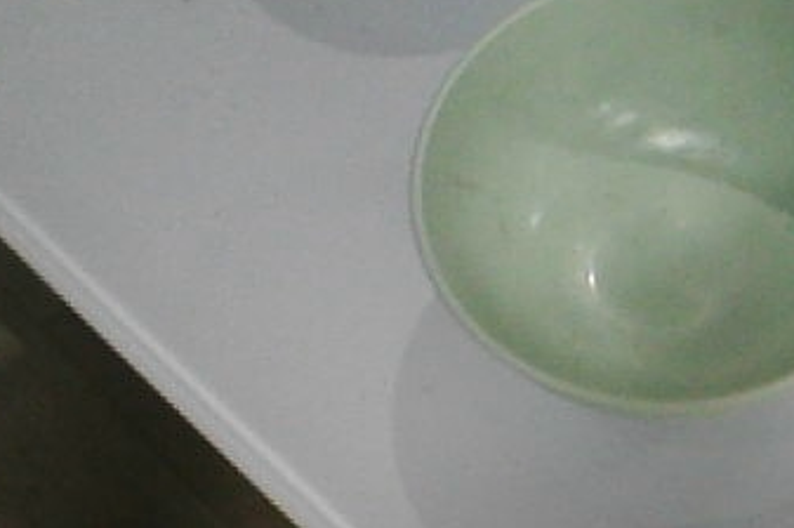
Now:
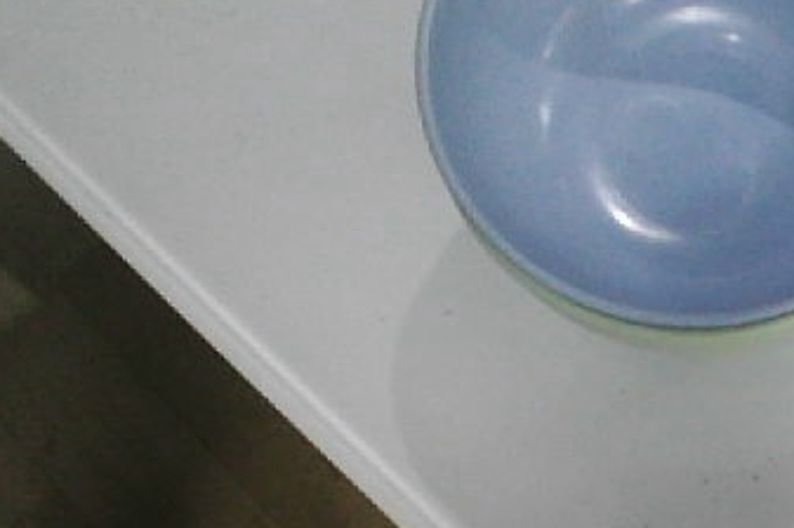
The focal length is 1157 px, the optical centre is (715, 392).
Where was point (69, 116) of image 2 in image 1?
[58, 193]
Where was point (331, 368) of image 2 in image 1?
[316, 444]
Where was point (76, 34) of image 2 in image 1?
[65, 110]
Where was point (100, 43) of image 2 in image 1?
[89, 120]
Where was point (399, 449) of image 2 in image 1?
[383, 524]
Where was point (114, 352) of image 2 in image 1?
[101, 394]
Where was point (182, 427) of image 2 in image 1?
[169, 470]
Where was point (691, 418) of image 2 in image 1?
[673, 492]
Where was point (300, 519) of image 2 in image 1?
out of view
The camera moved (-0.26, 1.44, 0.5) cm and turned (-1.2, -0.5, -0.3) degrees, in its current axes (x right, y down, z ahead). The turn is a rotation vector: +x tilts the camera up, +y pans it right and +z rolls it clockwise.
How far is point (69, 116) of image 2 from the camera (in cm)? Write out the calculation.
In image 1: (58, 193)
Lens distortion: small
Without the rotation = (58, 193) rotated by (1.2, 0.5, 0.3) degrees = (70, 166)
Shift in y = 166 - 116 = 50 px
Pixels from centre = 166 - 392 = -226 px
Depth = (focal length * move down - pixels from centre * move ahead) / shift = (1157 * 1.44 - (-226) * 0.5) / 50 = (1666.08 - (-113)) / 50 = 1779.08 / 50 = 35.6 cm
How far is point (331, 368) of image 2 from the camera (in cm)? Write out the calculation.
In image 1: (316, 444)
Lens distortion: small
Without the rotation = (316, 444) rotated by (1.2, 0.5, 0.3) degrees = (327, 418)
Shift in y = 418 - 368 = 50 px
Pixels from centre = 418 - 392 = 26 px
Depth = (focal length * move down - pixels from centre * move ahead) / shift = (1157 * 1.44 - 26 * 0.5) / 50 = (1666.08 - 13) / 50 = 1653.08 / 50 = 33.1 cm
